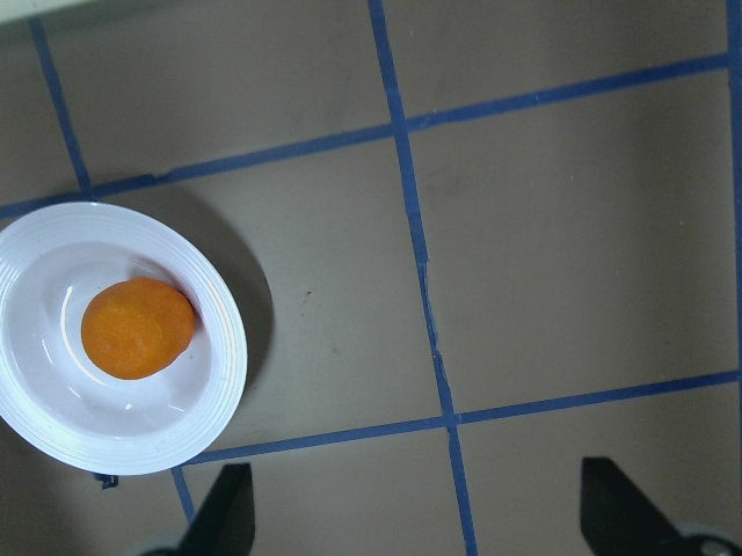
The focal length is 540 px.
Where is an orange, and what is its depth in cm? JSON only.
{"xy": [140, 321], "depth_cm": 36.7}
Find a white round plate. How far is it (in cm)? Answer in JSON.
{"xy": [96, 422], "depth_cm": 44.4}
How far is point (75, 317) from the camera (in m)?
0.436
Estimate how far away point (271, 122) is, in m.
0.396
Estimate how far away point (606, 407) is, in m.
0.442
